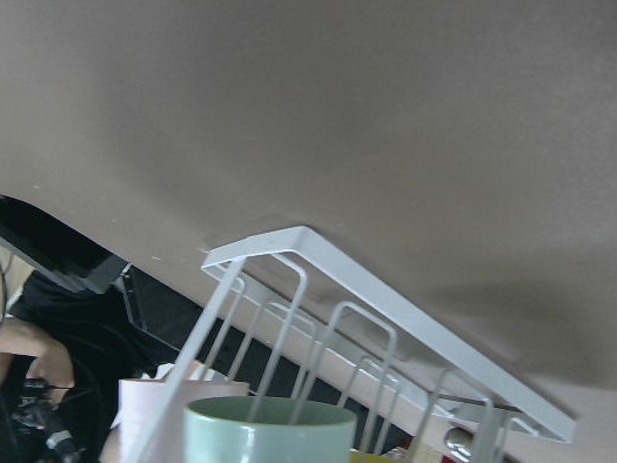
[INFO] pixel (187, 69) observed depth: 7.6 in
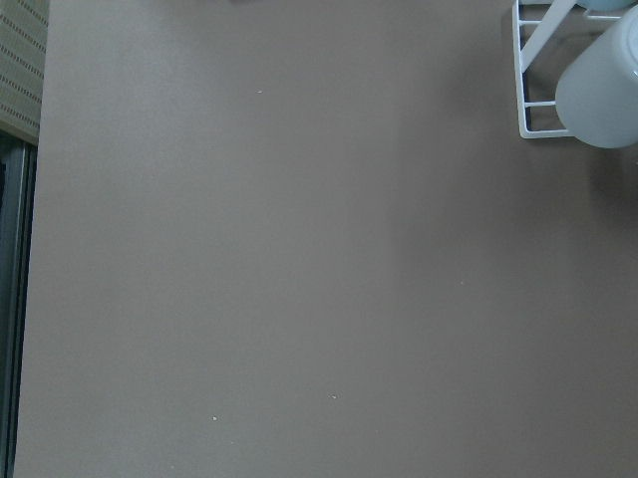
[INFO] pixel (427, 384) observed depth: 15.8 in
